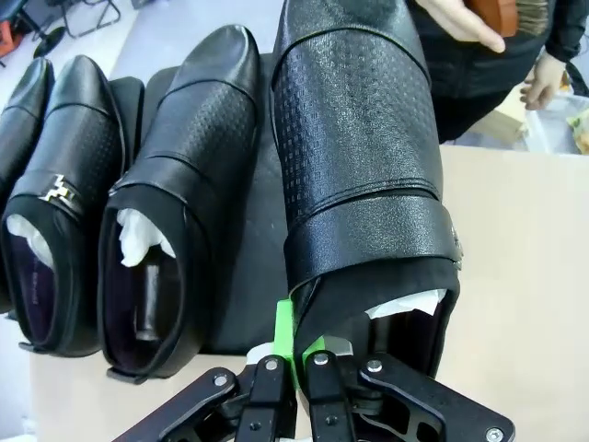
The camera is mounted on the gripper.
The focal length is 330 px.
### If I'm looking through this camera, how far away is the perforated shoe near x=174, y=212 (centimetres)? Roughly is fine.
17

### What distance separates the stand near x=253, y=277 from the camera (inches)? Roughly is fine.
10

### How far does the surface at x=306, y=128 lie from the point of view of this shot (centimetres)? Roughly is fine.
12

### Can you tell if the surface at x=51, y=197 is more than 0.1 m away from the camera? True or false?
true

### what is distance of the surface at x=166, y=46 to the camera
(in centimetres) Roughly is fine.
160

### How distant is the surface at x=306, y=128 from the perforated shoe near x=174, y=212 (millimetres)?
92

